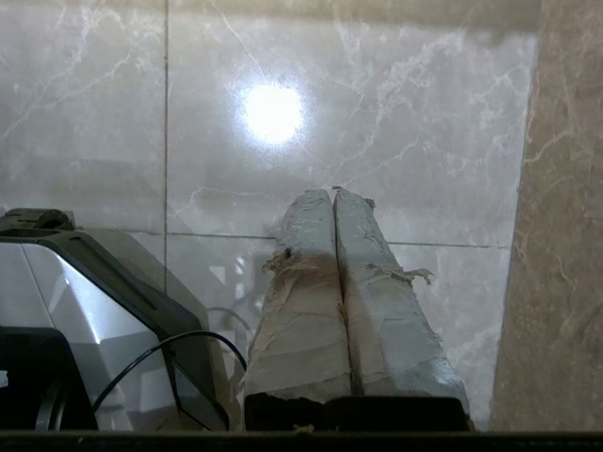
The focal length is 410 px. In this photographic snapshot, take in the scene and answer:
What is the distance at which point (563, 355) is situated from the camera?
0.561 metres

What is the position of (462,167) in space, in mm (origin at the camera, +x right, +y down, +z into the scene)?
(266, -96, 670)

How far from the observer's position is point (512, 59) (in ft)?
2.134

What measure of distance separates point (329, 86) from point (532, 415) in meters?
0.604

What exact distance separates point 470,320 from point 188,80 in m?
0.622

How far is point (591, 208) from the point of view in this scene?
0.521 m

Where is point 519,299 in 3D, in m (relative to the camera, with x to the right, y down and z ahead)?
(0.360, 0.121, 0.668)

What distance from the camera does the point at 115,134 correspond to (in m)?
0.630

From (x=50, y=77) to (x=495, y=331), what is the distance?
33.38 inches

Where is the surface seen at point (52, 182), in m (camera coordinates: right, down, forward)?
(-0.398, -0.069, 0.635)

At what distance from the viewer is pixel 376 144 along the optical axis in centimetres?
65.6

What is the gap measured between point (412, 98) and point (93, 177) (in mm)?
526

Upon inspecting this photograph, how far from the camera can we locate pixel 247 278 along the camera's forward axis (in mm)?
681

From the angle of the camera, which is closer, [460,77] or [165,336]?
[165,336]

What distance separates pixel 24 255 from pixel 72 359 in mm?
122

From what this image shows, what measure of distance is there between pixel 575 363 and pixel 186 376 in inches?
19.92

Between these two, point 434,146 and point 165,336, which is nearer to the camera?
point 165,336

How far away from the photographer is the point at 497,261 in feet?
2.289

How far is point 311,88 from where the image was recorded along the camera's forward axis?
0.638 m

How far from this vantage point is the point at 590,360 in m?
0.512

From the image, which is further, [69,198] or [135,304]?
[69,198]
